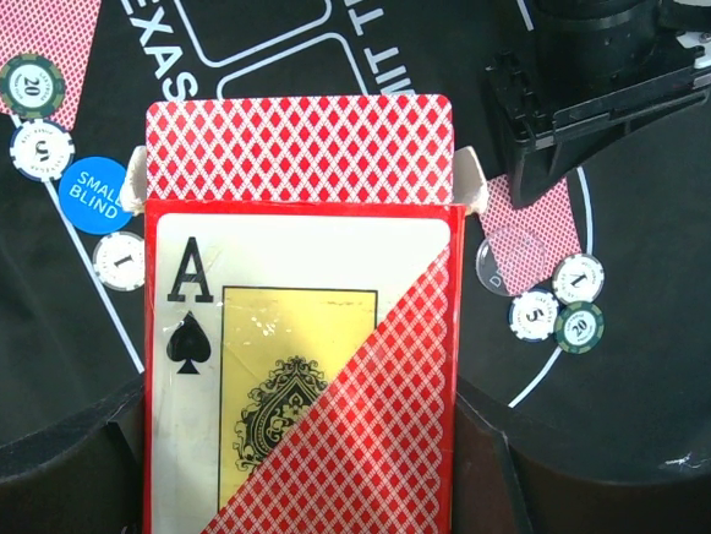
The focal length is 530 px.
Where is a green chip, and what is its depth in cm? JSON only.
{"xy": [29, 74], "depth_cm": 33.3}
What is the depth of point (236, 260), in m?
0.11
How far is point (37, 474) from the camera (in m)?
0.07
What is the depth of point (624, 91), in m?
0.27
